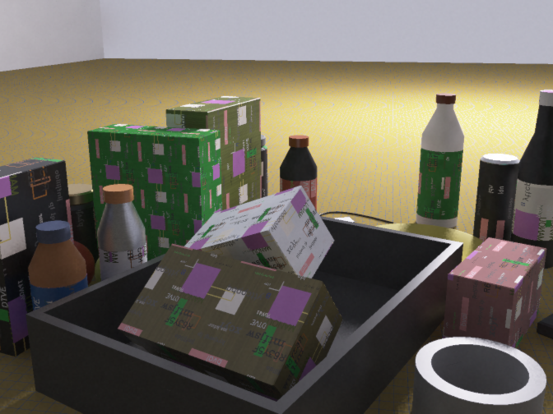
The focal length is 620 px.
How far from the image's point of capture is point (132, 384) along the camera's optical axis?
47.3cm

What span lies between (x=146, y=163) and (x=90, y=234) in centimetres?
13.4

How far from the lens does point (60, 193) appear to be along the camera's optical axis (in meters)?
0.639

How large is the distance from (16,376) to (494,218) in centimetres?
63.1

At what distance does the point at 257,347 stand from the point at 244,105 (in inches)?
17.70

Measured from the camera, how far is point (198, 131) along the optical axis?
74.6 cm

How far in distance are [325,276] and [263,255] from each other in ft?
0.788

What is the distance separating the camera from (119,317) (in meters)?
0.613

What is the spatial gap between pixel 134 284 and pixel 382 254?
299 mm

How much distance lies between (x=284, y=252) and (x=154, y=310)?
0.126 metres

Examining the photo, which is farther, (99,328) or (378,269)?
(378,269)

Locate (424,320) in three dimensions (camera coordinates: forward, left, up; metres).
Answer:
(0.620, -0.149, -0.115)

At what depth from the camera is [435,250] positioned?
0.709m

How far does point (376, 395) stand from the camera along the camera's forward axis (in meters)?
0.538

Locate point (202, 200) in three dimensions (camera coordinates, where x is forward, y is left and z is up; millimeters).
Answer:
(728, 87, 8)

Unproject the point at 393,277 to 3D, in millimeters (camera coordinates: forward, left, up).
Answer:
(748, -142, -85)

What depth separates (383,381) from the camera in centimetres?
54.6

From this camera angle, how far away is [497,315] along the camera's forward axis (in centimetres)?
58.2

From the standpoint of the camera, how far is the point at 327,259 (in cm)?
79.5
